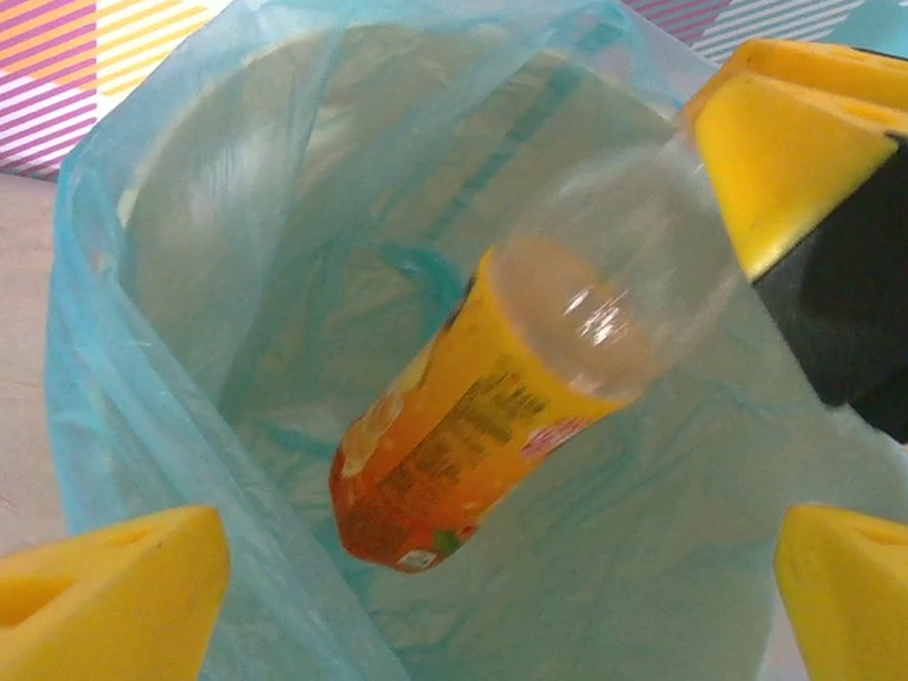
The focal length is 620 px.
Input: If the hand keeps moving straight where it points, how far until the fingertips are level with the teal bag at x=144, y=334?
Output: 0.031m
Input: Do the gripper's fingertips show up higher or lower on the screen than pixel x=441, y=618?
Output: higher
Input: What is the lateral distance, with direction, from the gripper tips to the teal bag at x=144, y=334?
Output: left: 0.065m
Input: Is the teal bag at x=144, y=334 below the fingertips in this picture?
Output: no
